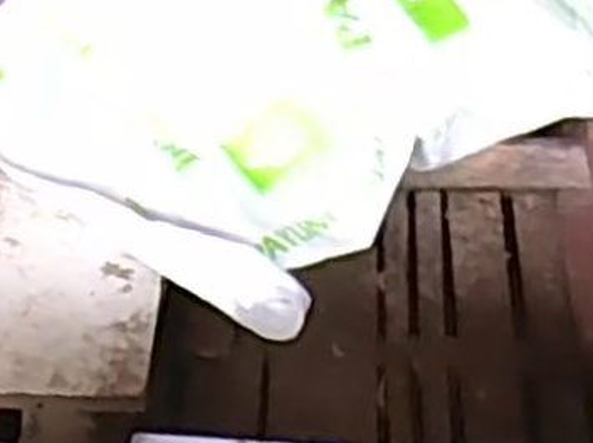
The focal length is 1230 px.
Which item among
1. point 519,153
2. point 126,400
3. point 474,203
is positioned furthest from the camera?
point 474,203

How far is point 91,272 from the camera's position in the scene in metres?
1.16

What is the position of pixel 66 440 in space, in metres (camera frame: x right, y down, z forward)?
(-0.198, 0.189, 1.068)

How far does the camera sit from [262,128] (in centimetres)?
115.3

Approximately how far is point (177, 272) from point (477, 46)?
13.82 inches

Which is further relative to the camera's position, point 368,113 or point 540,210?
point 540,210

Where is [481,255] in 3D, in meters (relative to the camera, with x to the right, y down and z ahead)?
(0.211, 0.039, 1.399)

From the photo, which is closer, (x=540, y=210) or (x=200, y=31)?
(x=200, y=31)

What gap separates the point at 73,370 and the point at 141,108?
0.25m

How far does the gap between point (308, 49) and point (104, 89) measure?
19.6 centimetres

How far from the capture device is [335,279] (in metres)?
1.38

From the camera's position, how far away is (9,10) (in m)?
1.17

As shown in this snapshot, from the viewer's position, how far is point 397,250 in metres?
1.41

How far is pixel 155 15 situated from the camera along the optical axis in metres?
1.15

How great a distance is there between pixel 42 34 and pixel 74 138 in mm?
103

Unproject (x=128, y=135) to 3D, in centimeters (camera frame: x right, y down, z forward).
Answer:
(-15.8, -8.1, 115.5)

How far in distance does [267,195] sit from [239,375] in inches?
8.42

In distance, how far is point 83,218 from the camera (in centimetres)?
119.7

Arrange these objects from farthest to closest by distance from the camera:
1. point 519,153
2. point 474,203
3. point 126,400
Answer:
1. point 474,203
2. point 519,153
3. point 126,400

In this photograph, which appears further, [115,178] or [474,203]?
[474,203]

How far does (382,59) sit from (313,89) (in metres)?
0.07

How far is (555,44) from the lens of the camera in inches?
46.25

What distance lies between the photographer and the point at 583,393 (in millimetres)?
1261
